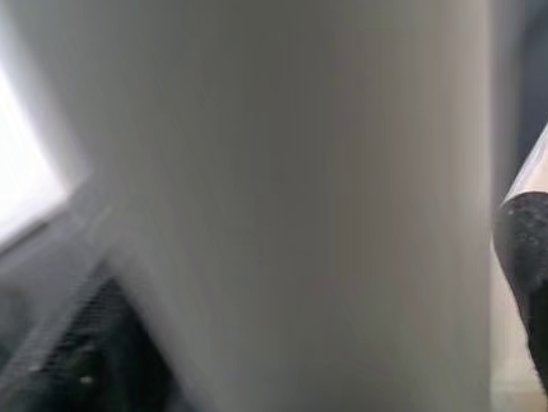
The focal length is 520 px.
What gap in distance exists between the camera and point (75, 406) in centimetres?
6.5

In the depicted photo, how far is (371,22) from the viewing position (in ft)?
0.237

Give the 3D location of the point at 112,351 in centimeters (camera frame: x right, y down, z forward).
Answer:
(-2.0, 1.8, 6.9)

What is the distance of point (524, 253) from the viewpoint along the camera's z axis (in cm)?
7.0

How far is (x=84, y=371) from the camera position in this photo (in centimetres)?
6.6

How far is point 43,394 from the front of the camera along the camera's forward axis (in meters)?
0.062

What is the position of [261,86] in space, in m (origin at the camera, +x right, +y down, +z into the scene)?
(-0.002, -0.017, 0.073)

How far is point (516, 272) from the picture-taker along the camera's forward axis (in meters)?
0.071

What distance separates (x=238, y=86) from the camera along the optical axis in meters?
0.074

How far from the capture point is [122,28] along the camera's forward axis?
0.066 metres

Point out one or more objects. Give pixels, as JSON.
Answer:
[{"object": "leg", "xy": [286, 123]}]
